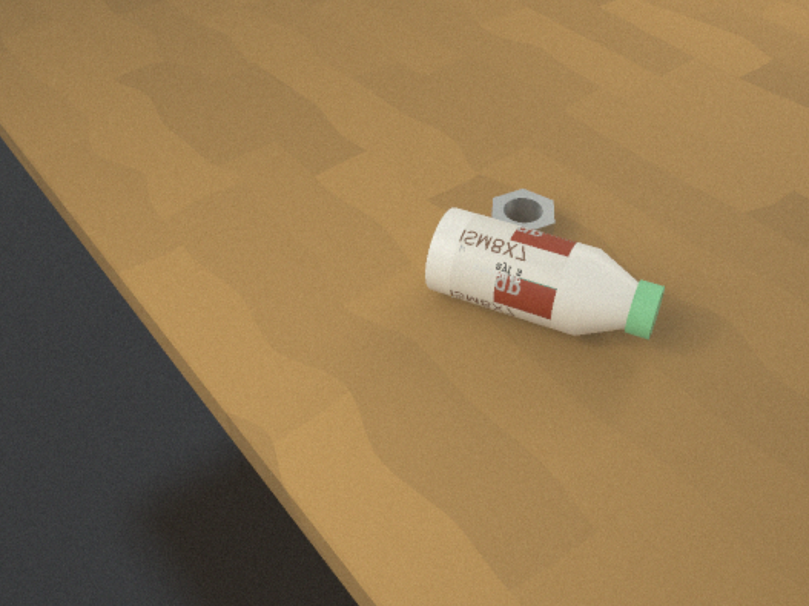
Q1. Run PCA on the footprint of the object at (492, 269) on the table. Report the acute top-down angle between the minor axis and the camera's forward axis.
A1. 26°

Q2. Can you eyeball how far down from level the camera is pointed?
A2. 45°

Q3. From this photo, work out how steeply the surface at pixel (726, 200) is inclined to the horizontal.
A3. 0°

